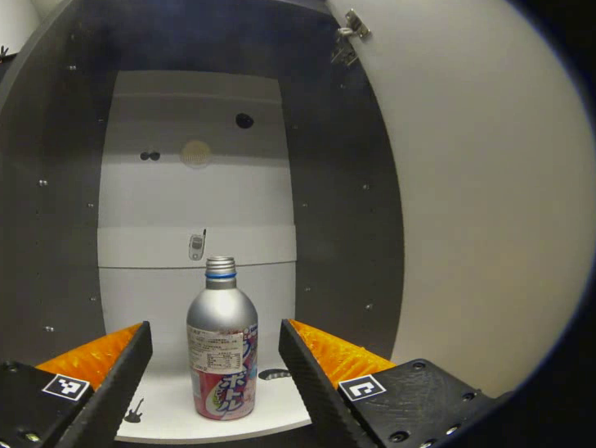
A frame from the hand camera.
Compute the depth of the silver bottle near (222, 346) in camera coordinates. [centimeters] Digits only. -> 16.7
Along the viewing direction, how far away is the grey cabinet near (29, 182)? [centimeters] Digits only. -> 12.0
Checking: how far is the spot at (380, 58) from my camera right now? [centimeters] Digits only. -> 21.5
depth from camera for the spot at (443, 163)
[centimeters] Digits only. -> 18.4
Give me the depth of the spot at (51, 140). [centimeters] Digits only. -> 15.0
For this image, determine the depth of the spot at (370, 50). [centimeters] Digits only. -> 22.3
